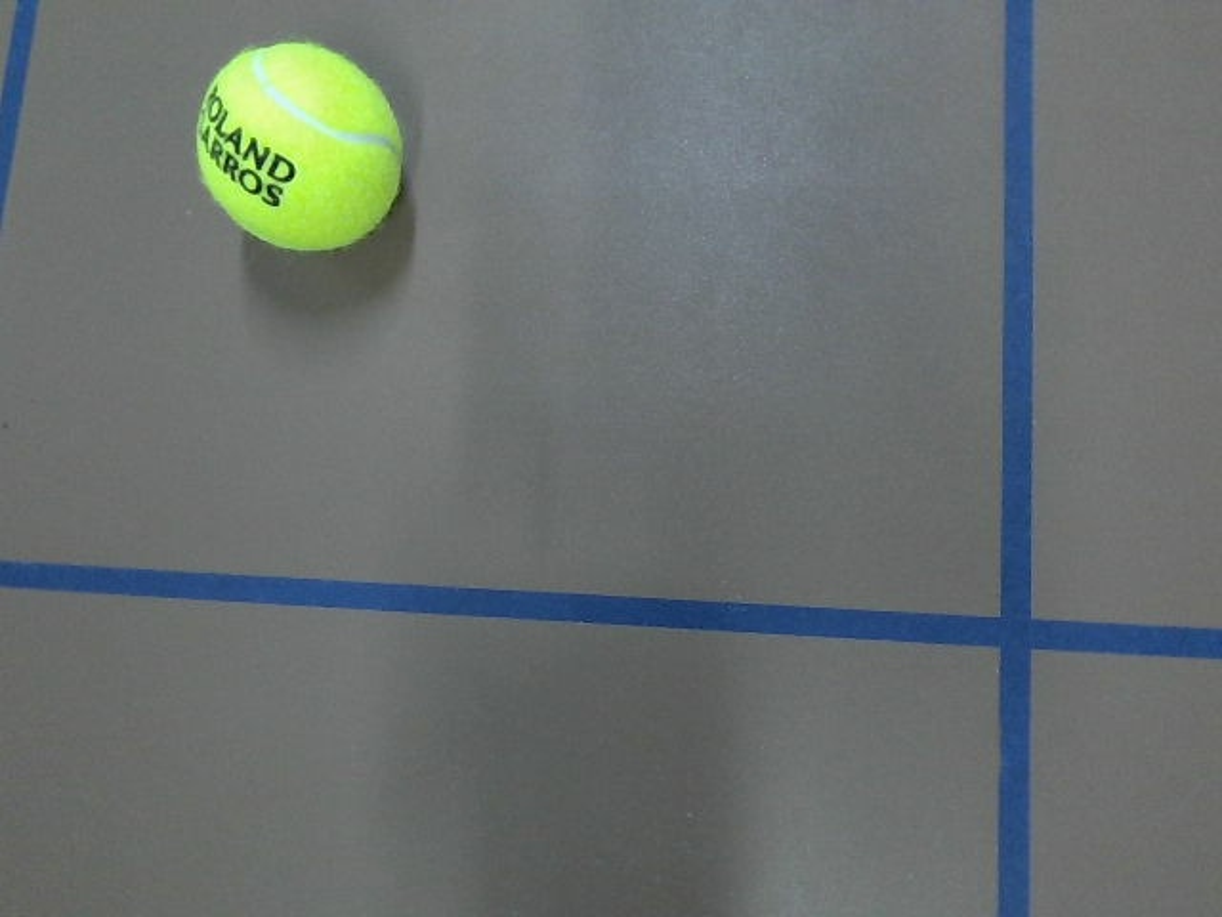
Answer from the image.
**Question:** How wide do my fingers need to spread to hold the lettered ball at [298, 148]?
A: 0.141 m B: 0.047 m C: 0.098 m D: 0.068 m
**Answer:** D

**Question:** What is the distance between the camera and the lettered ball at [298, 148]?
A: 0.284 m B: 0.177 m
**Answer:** A

